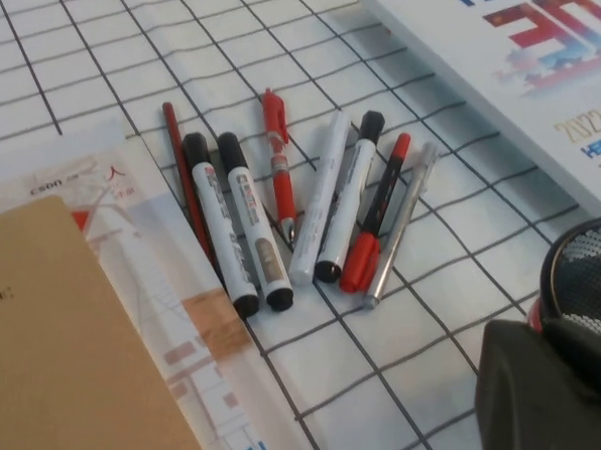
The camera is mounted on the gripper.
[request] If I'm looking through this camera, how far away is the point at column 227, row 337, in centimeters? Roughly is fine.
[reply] 32 centimeters.
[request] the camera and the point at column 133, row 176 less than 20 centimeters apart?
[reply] No.
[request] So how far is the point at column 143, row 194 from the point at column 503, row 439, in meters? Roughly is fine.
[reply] 0.32 meters.
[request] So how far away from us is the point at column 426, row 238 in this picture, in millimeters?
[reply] 380 millimeters.
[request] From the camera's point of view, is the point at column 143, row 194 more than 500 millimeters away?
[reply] No.
